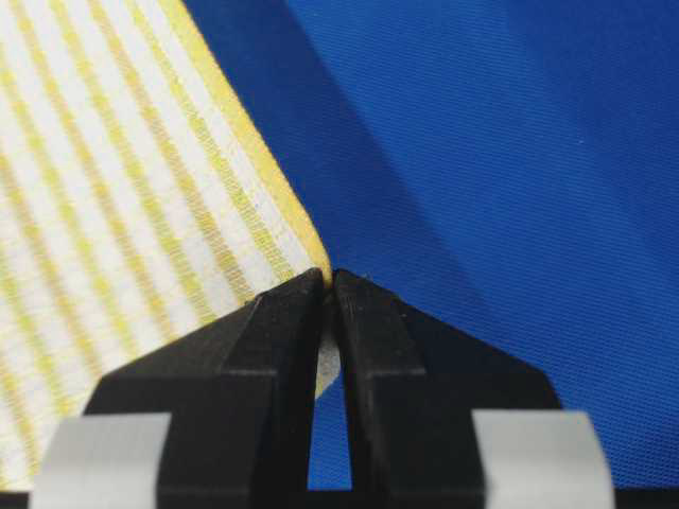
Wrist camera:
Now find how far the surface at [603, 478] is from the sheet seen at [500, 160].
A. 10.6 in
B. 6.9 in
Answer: B.
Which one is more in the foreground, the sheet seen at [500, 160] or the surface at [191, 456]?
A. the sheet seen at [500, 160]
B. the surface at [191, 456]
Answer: B.
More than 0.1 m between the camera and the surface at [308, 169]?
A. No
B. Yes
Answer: B.
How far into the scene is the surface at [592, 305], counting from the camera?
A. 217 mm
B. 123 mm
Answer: A.
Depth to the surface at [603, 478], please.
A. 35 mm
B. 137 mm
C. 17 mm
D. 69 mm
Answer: D.
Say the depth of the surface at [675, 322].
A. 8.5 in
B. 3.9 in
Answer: A.
